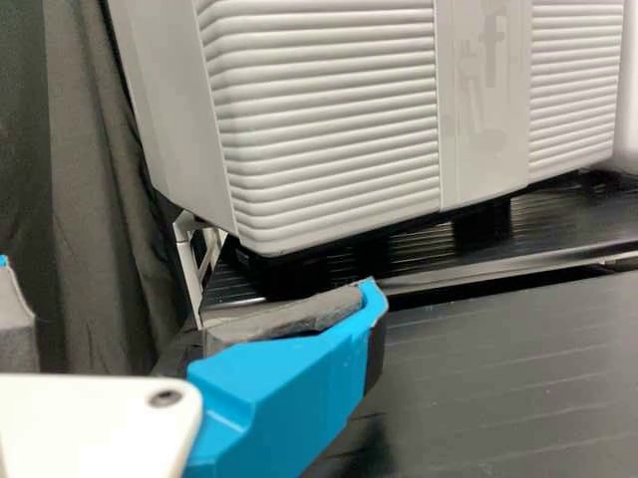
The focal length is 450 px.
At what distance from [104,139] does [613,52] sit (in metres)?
0.757

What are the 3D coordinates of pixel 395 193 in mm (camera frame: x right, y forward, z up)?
(54, 307, 29)

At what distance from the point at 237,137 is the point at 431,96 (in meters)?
0.131

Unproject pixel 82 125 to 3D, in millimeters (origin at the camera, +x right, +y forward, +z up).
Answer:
(-406, 785, 191)

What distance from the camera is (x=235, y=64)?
0.826 feet

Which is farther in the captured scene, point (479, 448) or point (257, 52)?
point (257, 52)

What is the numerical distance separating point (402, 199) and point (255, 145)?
109 mm

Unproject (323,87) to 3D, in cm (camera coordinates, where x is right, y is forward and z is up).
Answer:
(0.5, 26.5, 8.8)

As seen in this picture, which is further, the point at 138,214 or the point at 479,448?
the point at 138,214

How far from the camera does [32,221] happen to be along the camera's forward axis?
30.94 inches

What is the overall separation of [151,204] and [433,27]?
0.687 meters

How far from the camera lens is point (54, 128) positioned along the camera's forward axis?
784 mm

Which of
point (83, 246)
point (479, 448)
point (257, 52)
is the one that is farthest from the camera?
point (83, 246)

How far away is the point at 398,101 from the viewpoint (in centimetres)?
28.7

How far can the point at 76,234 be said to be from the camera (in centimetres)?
81.9

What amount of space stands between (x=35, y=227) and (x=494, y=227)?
0.759 meters

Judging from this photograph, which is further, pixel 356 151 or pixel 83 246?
pixel 83 246

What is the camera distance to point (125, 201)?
2.737 feet

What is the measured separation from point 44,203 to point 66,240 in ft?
0.242

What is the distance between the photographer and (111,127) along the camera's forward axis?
0.799 metres

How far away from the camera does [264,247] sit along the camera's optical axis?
0.954 feet

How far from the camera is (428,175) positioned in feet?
1.035

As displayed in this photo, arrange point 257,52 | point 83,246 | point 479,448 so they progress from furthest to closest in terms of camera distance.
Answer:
point 83,246, point 257,52, point 479,448
